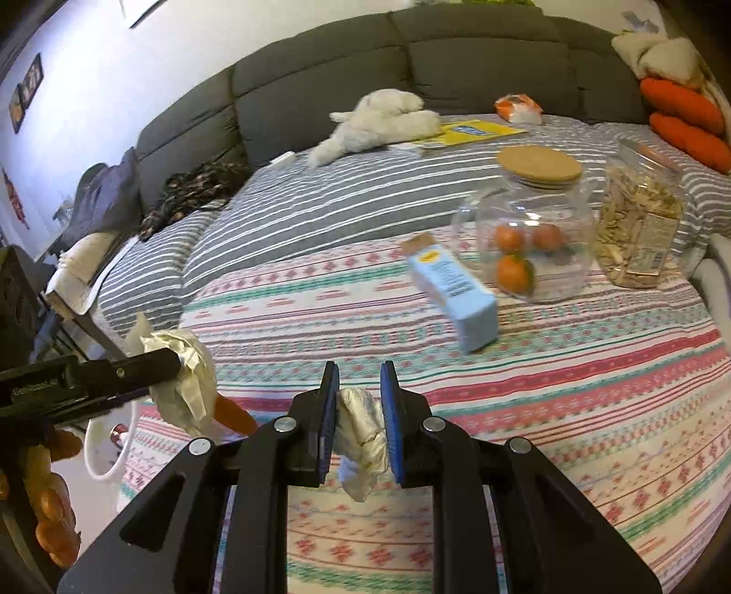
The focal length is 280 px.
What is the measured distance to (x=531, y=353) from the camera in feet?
0.672

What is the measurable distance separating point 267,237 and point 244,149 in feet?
1.939

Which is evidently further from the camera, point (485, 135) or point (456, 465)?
point (485, 135)

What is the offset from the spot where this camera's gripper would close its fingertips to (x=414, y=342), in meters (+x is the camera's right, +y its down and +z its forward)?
(0.049, 0.000, 0.126)

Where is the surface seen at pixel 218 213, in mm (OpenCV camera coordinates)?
(-376, -237, 660)

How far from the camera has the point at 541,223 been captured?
201 mm

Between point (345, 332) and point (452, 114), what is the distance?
2.379ft

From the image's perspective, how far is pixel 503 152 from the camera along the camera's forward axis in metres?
0.214

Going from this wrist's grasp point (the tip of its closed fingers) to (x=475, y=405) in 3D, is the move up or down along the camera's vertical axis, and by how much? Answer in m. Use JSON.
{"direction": "down", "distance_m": 0.042}

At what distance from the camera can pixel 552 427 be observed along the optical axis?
157 mm

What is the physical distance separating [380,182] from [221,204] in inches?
20.27

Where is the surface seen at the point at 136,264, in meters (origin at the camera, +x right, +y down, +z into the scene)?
(-0.554, -0.094, 0.536)

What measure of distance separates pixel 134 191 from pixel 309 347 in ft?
3.674

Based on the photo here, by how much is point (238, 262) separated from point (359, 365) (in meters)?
0.296

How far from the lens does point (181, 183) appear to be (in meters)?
0.706

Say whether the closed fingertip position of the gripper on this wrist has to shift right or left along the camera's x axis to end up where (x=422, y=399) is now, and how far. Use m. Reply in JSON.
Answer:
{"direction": "right", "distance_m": 0.022}

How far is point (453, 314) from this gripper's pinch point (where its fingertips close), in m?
0.100

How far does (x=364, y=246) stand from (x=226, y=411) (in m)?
0.262

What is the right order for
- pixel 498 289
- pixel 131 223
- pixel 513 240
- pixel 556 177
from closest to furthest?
pixel 556 177 < pixel 513 240 < pixel 498 289 < pixel 131 223

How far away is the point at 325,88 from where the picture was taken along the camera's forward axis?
652mm

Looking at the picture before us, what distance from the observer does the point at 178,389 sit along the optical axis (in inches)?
5.16

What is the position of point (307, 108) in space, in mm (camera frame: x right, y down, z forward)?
(-154, -575, 684)

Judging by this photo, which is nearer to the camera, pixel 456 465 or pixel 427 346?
pixel 456 465

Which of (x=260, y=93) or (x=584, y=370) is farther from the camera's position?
(x=260, y=93)

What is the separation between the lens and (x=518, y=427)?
0.168 metres

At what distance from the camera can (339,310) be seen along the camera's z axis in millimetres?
310

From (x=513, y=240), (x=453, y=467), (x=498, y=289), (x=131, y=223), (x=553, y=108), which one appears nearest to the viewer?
(x=453, y=467)
